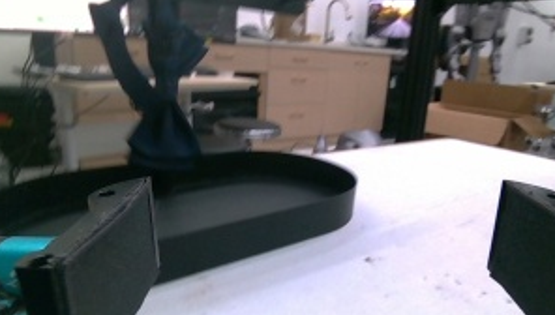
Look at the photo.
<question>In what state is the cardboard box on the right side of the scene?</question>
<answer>Open</answer>
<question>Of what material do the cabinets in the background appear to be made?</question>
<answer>The cabinets appear to be made of light-coloured wood or a wood-like laminate.</answer>
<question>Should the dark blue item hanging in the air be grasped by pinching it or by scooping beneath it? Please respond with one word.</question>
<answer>Pinching</answer>
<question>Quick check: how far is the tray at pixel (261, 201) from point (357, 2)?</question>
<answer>372.2 cm</answer>
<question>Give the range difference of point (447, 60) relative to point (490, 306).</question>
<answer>331.0 cm</answer>
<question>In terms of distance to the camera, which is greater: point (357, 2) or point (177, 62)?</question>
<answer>point (357, 2)</answer>
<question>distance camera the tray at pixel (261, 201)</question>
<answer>37.9 cm</answer>
